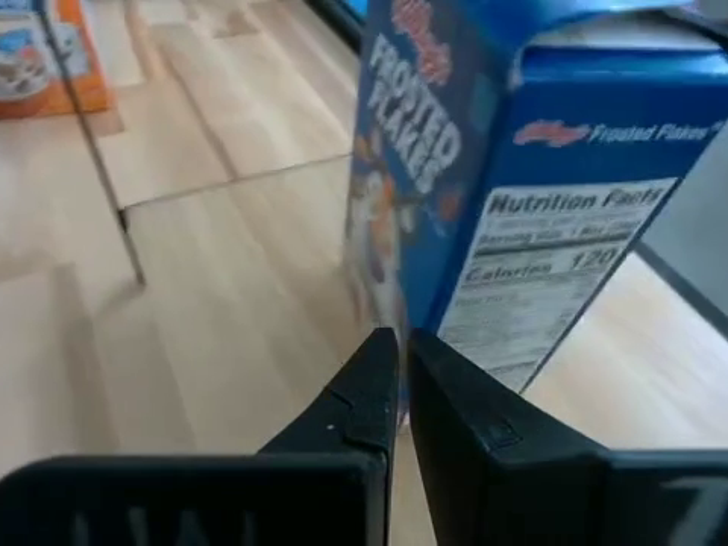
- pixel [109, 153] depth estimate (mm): 292
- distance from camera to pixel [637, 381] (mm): 177
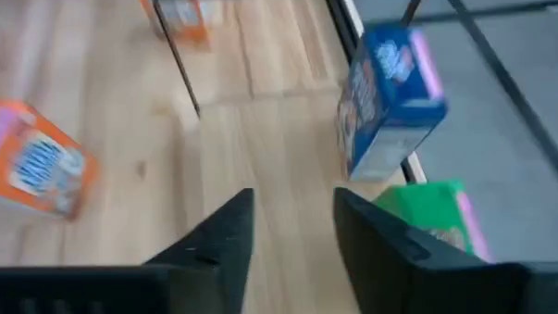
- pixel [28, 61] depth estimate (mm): 406
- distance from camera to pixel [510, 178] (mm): 1263
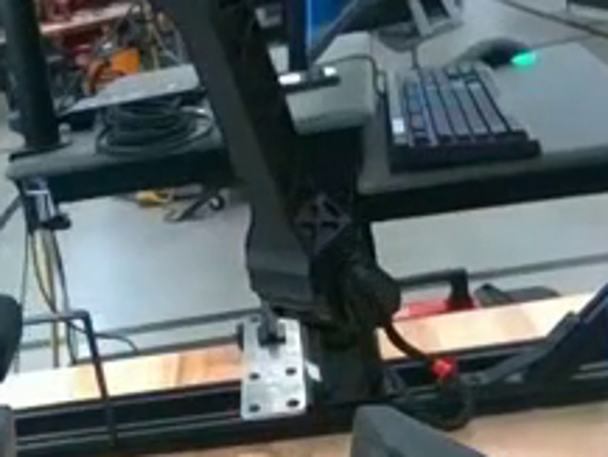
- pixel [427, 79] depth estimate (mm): 1410
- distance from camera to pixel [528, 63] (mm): 1502
